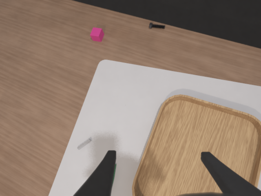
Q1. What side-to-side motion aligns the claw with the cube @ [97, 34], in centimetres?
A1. 10.4 cm to the left

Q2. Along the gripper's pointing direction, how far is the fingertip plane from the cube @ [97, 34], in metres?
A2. 0.398 m

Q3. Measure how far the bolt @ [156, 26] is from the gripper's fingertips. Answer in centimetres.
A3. 42.6 cm

